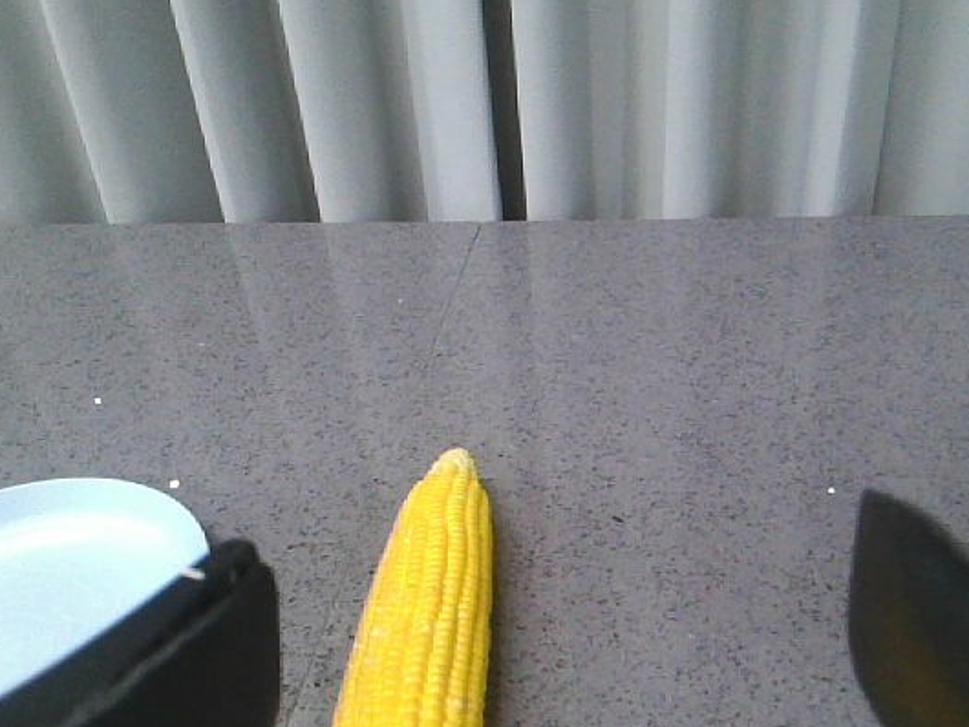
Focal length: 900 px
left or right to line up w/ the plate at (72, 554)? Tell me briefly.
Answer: Left for the plate.
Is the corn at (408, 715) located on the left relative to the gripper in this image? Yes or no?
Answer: Yes
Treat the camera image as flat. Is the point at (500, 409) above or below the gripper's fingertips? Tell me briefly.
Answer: In the camera image, the point at (500, 409) is above the gripper's fingertips.
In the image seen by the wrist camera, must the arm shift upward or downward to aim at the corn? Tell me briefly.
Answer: Down, in the image.
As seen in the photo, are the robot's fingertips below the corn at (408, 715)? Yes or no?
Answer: No.
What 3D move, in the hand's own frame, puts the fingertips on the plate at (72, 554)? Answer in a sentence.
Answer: It's 230 mm left, 168 mm down and 266 mm forward in the gripper's frame.
